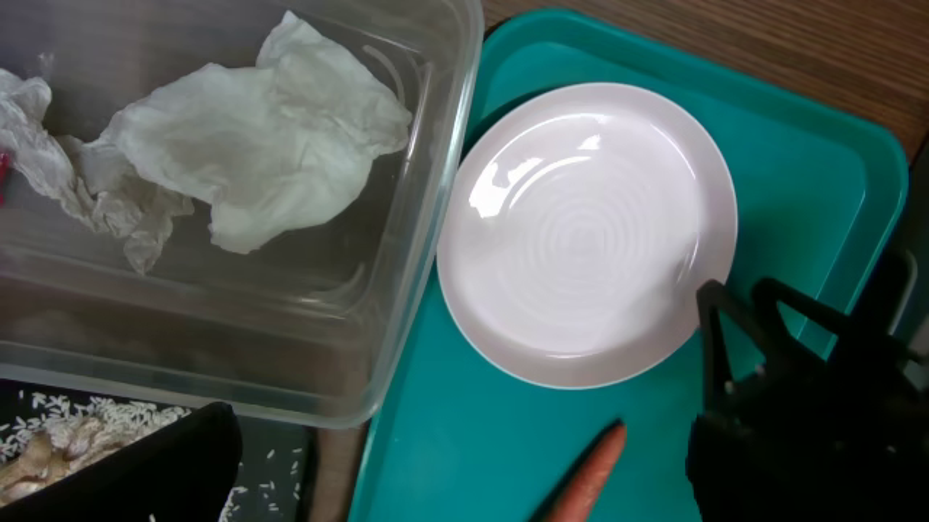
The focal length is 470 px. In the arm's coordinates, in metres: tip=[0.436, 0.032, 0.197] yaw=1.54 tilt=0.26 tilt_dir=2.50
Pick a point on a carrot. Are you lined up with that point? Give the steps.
Carrot: at (582, 479)
Going straight down, the gripper lands at: (427, 287)
Error right in the image ≈ 0.113 m
Error up in the image ≈ -0.170 m
Image right, in the arm's axes = (cos(yaw), sin(yaw)) = (cos(1.54), sin(1.54)) = (0.031, 1.000)
Image up, in the arm's axes = (-sin(yaw), cos(yaw)) = (-1.000, 0.031)
Move = error right × image right + error up × image up = 0.113 × (0.031, 1.000) + (-0.170) × (-1.000, 0.031) = (0.174, 0.108) m
New position = tip + move = (0.436, 0.032) + (0.174, 0.108) = (0.610, 0.140) m
Length of the move = √(0.174² + 0.108²) = 0.205 m
Lined up (within 0.02 m)? 0.205 ≥ 0.02, so no
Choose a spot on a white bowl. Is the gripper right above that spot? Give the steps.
White bowl: at (588, 238)
Going straight down, the gripper lands at: (427, 287)
Error right in the image ≈ 0.108 m
Error up in the image ≈ 0.000 m
Image right, in the arm's axes = (cos(yaw), sin(yaw)) = (cos(1.54), sin(1.54)) = (0.031, 1.000)
Image up, in the arm's axes = (-sin(yaw), cos(yaw)) = (-1.000, 0.031)
Move = error right × image right + error up × image up = 0.108 × (0.031, 1.000) + 0.000 × (-1.000, 0.031) = (0.003, 0.108) m
New position = tip + move = (0.436, 0.032) + (0.003, 0.108) = (0.439, 0.140) m
Length of the move = √(0.003² + 0.108²) = 0.108 m
Lined up (within 0.02 m)? 0.108 ≥ 0.02, so no
